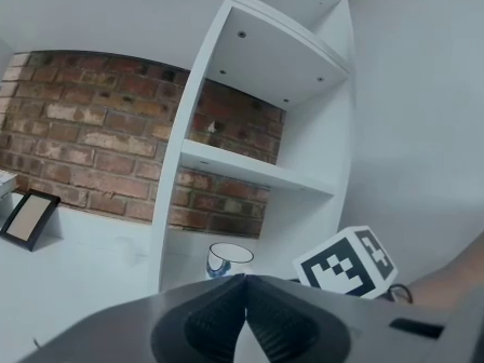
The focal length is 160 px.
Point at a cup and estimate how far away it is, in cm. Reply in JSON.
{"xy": [222, 260], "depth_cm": 23.9}
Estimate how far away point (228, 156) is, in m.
0.20
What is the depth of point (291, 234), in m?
0.36
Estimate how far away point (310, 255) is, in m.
0.15
